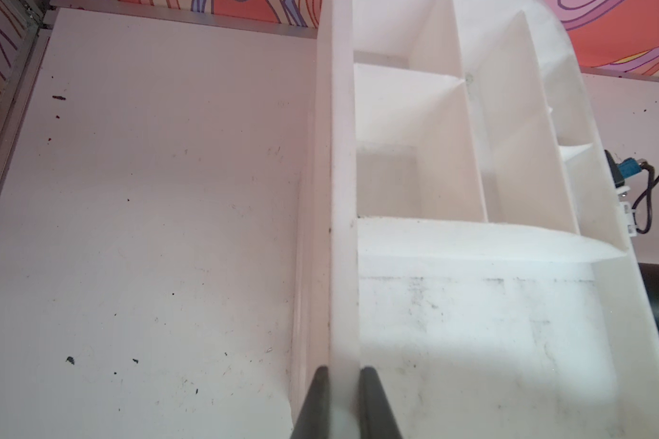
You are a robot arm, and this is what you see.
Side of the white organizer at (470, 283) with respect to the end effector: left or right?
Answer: Right
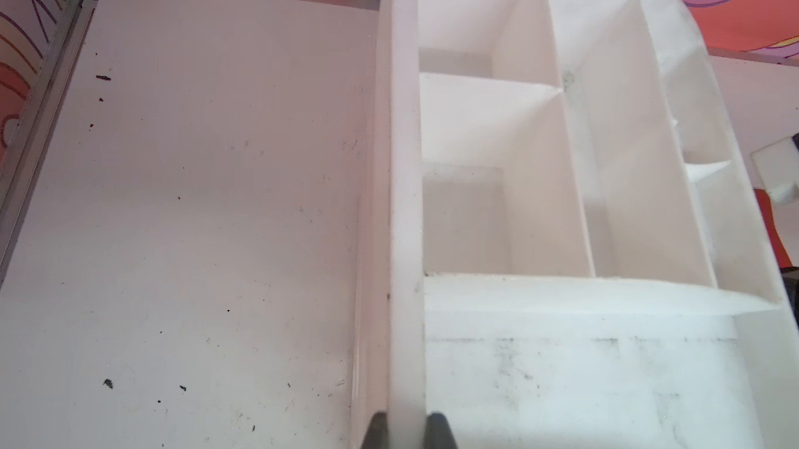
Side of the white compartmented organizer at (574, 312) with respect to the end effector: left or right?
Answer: Right
